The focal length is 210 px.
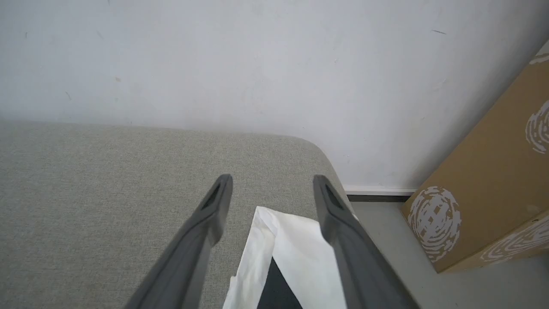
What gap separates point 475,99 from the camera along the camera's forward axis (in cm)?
54.4

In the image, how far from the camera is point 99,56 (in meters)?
0.42

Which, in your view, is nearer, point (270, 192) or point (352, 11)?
point (270, 192)

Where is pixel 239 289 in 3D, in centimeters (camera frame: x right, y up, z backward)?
(-3.3, -13.6, -20.9)

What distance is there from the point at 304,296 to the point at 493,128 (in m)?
0.63

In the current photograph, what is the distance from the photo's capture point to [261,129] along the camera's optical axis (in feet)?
1.87

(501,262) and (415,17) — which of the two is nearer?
(415,17)

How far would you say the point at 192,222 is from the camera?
7.8 cm

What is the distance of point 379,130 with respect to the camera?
1.962 feet

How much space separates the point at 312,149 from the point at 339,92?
169 millimetres

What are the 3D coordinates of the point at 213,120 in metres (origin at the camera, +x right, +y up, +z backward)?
(-0.151, 0.083, -0.541)

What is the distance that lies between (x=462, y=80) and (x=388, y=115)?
0.19 meters

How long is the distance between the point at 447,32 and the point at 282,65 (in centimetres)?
36.0

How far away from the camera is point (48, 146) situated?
32.2 centimetres

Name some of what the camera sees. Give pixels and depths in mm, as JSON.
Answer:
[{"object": "cardboard box", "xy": [484, 192], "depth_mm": 510}]

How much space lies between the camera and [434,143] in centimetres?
64.6

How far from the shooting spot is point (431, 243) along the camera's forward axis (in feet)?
2.12

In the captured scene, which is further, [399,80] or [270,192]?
[399,80]
